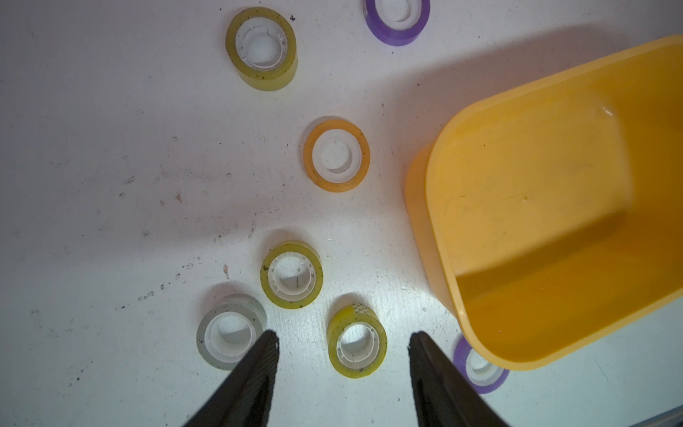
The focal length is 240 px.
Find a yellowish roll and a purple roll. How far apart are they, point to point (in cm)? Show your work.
Yellowish roll: at (290, 269), depth ≈ 19.6 cm
Purple roll: at (406, 27), depth ≈ 19.6 cm
Offset in the image plane ≈ 20.9 cm
Depth offset = 19.6 - 19.6 = 0.0 cm
Distance = √(offset in the image plane² + depth offset²) = √(20.9² + 0.0²) = 20.9 cm
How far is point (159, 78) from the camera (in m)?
0.18
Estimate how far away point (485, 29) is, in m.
0.21
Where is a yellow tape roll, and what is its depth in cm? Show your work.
Position in the image: (259, 37)
Opposite edges: (227, 52), (296, 46)
Apparent size = √((296 - 227)² + (52 - 46)²) = 69 px
Physical size ≈ 4.8 cm
Depth = focal length × physical size / apparent size = 240 × 4.8 / 69 = 16.7 cm
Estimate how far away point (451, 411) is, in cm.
6.2
